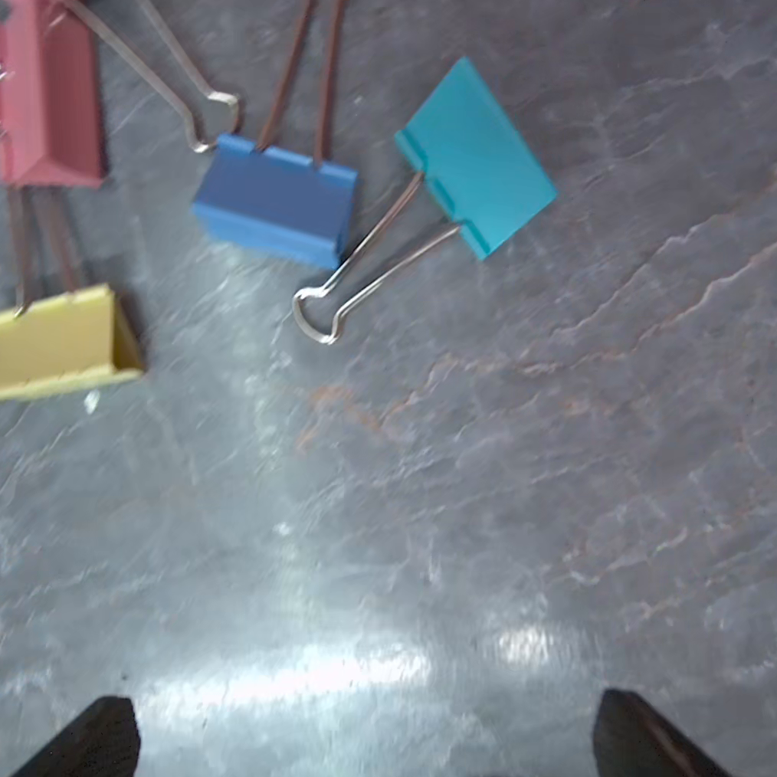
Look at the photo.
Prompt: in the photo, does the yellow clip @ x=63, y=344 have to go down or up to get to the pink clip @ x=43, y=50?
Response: up

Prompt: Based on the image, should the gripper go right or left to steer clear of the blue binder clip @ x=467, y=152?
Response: left

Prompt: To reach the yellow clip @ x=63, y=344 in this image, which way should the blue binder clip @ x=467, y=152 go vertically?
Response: down

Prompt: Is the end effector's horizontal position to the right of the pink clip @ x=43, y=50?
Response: yes

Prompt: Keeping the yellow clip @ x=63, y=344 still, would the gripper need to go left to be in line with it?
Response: yes

